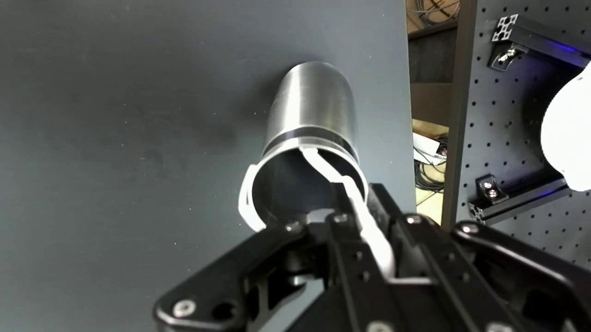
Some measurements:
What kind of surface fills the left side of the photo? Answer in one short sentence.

It is a plain, dark grey flat surface.

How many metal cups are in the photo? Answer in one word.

One

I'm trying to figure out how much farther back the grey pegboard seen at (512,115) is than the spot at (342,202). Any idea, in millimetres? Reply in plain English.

From the camera, the grey pegboard seen at (512,115) is more distant than the spot at (342,202) by 340 millimeters.

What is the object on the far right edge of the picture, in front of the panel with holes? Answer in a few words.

A rounded white object

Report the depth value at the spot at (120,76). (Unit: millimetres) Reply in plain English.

Measured from the camera, the spot at (120,76) is 414 millimeters away.

